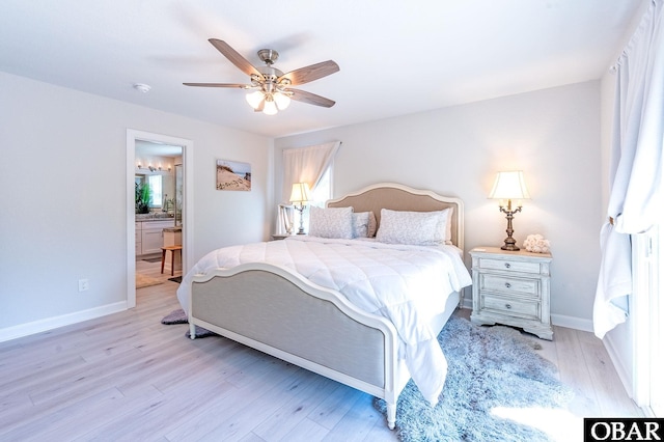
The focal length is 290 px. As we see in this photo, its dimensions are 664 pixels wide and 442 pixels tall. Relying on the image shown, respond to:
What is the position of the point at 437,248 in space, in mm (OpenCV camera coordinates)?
(988, 258, 2748)

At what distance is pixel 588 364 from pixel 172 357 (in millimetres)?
3060

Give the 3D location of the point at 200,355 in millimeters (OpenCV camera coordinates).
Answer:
(-1017, 1042, 2270)

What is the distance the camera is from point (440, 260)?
2340 millimetres

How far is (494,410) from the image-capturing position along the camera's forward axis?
162cm

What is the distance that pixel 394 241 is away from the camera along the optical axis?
306cm

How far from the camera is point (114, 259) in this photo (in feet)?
10.5

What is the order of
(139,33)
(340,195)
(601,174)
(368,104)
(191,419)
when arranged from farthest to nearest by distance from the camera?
(340,195) > (368,104) > (601,174) > (139,33) > (191,419)

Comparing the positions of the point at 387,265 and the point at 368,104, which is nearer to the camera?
the point at 387,265

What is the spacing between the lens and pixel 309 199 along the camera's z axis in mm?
4242

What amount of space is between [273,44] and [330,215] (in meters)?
1.97

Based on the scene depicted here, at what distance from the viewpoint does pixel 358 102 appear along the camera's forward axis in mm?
3219

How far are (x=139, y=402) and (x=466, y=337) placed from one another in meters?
2.41

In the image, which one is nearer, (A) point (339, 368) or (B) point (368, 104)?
(A) point (339, 368)

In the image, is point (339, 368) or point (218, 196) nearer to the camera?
point (339, 368)

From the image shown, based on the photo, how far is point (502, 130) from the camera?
306 cm

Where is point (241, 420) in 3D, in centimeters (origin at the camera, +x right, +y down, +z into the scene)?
(-49, 108, 158)

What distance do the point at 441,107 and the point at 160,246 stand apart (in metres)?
6.42

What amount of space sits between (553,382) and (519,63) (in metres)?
2.35

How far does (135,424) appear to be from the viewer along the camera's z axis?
1.55m

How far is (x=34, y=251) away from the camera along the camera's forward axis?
270 cm

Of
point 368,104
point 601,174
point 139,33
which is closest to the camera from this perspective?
point 139,33

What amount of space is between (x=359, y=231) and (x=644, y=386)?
8.28ft
